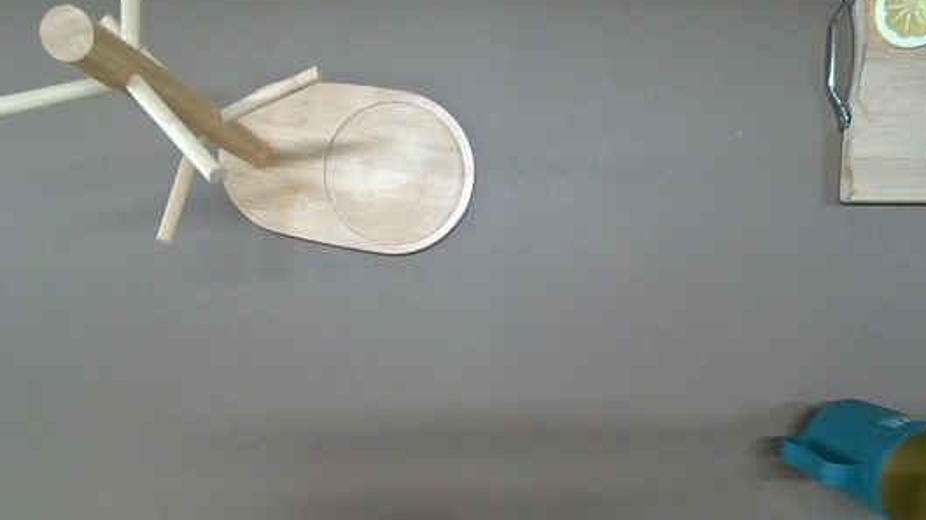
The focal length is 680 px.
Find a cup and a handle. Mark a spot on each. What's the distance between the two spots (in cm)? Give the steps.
Cup: pixel (863, 449), depth: about 50.6 cm
Handle: pixel (828, 470), depth: about 51.6 cm
Offset in the image plane: about 2.7 cm
Depth offset = 51.6 - 50.6 = 1.0 cm
Straight-line distance = sqrt(offset in the image plane^2 + depth offset^2) = sqrt(2.7^2 + 1.0^2) = 2.9 cm
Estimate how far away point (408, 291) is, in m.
0.595
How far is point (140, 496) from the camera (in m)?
0.623
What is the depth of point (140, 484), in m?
0.622
